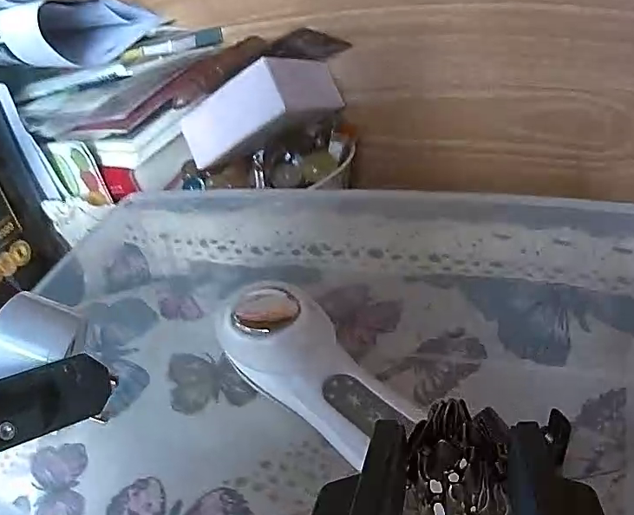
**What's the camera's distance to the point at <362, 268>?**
11.0 in.

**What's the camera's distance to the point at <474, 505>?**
4.1 in.

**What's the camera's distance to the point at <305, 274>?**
11.4 in.

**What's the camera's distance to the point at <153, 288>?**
12.0 in.

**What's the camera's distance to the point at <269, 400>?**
8.8 in.

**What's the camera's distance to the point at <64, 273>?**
8.7 in.

